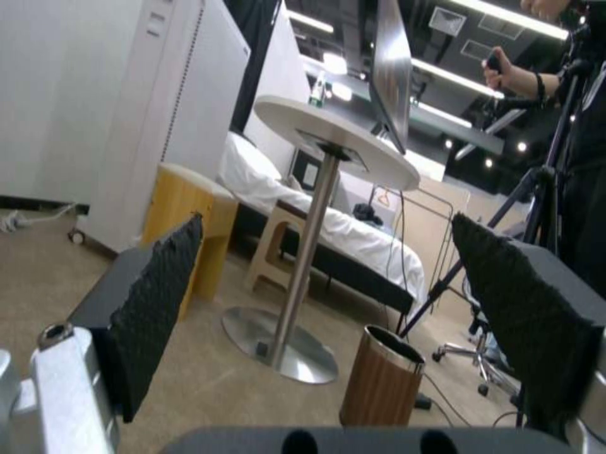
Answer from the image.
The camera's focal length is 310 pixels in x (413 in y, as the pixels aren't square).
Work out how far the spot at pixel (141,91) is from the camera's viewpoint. approx. 1.3 meters
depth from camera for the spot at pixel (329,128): approx. 1.1 meters
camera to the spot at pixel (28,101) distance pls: approx. 1.4 meters
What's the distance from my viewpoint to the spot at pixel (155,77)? approx. 1.3 meters
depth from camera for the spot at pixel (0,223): approx. 1.2 meters
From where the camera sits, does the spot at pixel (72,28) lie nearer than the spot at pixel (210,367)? nope
